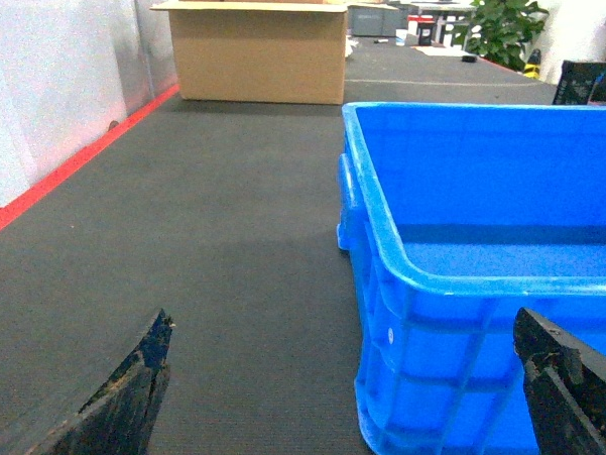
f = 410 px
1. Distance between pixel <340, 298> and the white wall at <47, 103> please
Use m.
0.667 metres
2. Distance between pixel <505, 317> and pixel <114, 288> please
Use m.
0.395 metres
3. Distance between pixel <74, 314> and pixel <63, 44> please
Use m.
0.619 metres
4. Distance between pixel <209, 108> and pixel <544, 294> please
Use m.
1.044 metres
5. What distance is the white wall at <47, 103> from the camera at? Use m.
0.750 metres
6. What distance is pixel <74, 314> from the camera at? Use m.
0.411 metres
